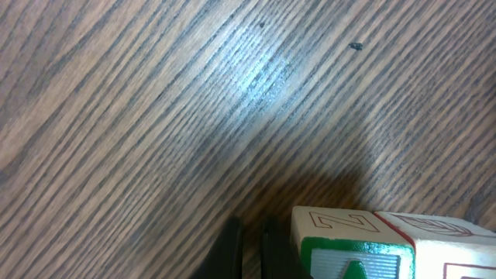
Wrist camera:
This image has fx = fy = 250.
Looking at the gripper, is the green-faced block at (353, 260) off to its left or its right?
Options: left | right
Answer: right
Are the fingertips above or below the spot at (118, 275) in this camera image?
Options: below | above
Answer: above
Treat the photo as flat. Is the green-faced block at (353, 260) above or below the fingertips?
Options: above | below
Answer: below
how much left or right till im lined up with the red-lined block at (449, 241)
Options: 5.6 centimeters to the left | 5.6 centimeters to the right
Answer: 5.6 centimeters to the right
